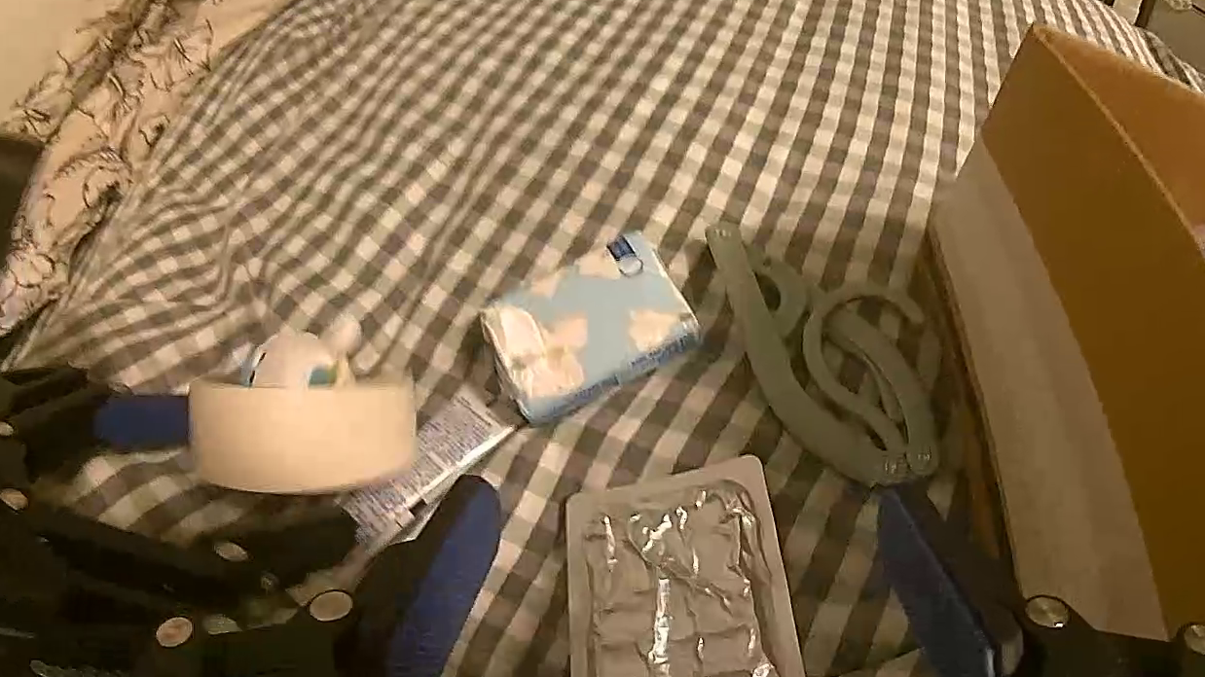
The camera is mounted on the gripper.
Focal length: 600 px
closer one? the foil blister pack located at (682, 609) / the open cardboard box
The open cardboard box
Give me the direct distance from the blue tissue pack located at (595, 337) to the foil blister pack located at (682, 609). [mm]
98 millimetres
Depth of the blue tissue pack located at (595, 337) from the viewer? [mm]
211 millimetres
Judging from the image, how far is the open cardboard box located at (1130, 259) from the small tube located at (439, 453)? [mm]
219 millimetres
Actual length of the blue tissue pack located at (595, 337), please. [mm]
72 millimetres
